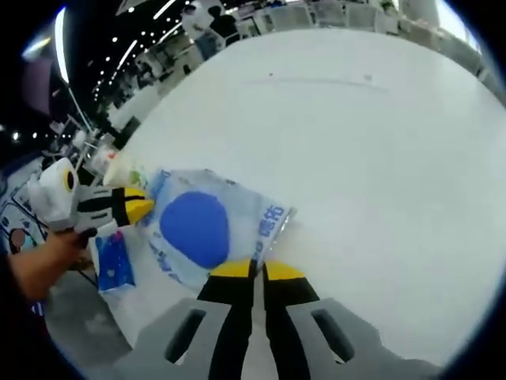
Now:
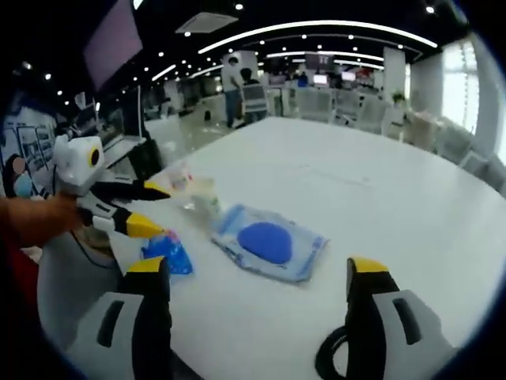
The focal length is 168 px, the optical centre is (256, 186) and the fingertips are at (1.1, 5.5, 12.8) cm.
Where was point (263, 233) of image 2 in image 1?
[187, 211]
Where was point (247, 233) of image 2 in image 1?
[170, 214]
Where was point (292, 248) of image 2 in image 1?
[230, 236]
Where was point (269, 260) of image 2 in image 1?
[195, 260]
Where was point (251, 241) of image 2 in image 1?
[172, 228]
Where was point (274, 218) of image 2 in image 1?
[205, 181]
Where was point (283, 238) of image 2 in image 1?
[215, 217]
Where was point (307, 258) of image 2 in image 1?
[252, 255]
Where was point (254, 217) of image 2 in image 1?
[183, 185]
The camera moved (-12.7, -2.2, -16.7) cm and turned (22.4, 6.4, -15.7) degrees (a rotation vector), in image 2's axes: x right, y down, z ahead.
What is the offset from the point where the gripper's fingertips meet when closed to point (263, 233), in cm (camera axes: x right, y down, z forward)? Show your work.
In image 1: (187, 211)
Lens distortion: small
With the camera's turn undone = (187, 211) rotated by (-22.4, -6.4, 15.7) degrees = (138, 261)
Parallax in x = 138 − 263 = -125 px
Pixels from centre = 138 − 256 = -118 px
Depth = (focal length × move right − pixels from centre × move ahead) ÷ parallax = (168 × (-12.7) − (-118) × (-16.7)) ÷ (-125) = (-2133.6 − 1970.6) ÷ (-125) = -4104.2 ÷ (-125) = 32.8 cm
Right of the camera ≈ 1.5 cm
Down from the camera ≈ 9.3 cm
Offset = (right, down, depth) − fingertips = (1.5, 9.3, 32.8) − (1.1, 5.5, 12.8) = (0.4, 3.8, 20.0) cm
Between the fingers? no
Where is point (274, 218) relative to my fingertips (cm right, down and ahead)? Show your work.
In image 1: (205, 181)
Lens distortion: small
With the camera's turn undone = (205, 181) rotated by (-22.4, -6.4, 15.7) degrees = (175, 232)
Parallax in x = 175 − 274 = -99 px
Pixels from centre = 175 − 256 = -81 px
Depth = (focal length × move right − pixels from centre × move ahead) ÷ parallax = (168 × (-12.7) − (-81) × (-16.7)) ÷ (-99) = (-2133.6 − 1352.7) ÷ (-99) = -3486.3 ÷ (-99) = 35.2 cm
Right of the camera ≈ 4.0 cm
Down from the camera ≈ 6.8 cm
Offset = (right, down, depth) − fingertips = (4.0, 6.8, 35.2) − (1.1, 5.5, 12.8) = (2.9, 1.3, 22.4) cm
Between the fingers? no
